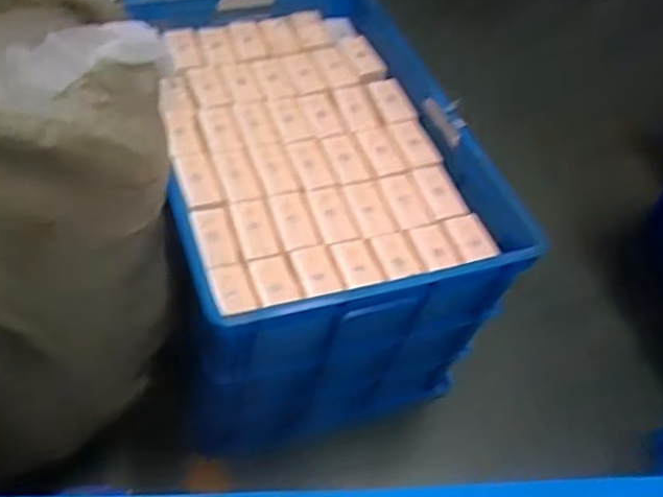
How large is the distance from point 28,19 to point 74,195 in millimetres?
347

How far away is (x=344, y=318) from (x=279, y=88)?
53.0cm

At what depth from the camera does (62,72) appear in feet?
2.904

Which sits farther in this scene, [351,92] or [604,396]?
[604,396]

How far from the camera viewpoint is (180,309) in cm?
114.9

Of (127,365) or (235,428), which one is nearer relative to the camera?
(127,365)

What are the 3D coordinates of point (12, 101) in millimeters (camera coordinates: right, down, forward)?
(-467, -215, 975)

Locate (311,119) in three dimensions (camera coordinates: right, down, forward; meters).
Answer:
(-0.038, -0.244, 1.319)

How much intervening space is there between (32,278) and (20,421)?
1.038ft

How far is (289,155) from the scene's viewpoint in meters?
1.256

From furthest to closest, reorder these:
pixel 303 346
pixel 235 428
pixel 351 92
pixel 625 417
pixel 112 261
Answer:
1. pixel 625 417
2. pixel 351 92
3. pixel 235 428
4. pixel 303 346
5. pixel 112 261

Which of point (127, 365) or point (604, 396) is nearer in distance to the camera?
point (127, 365)

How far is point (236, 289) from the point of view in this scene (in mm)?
1021

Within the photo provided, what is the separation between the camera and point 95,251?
897 mm

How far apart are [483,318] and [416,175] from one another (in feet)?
0.919

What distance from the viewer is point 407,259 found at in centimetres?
114.4

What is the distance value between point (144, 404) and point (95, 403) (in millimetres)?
123

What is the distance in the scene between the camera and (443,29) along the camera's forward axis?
8.661 feet

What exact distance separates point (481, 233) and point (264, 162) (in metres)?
0.392

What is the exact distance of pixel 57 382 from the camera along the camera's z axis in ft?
3.224

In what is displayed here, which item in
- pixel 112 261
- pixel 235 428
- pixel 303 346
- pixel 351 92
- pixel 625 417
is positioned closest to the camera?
pixel 112 261

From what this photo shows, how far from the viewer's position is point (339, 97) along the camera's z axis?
136.8 cm

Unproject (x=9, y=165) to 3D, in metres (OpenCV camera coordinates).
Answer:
(-0.343, -0.089, 0.712)
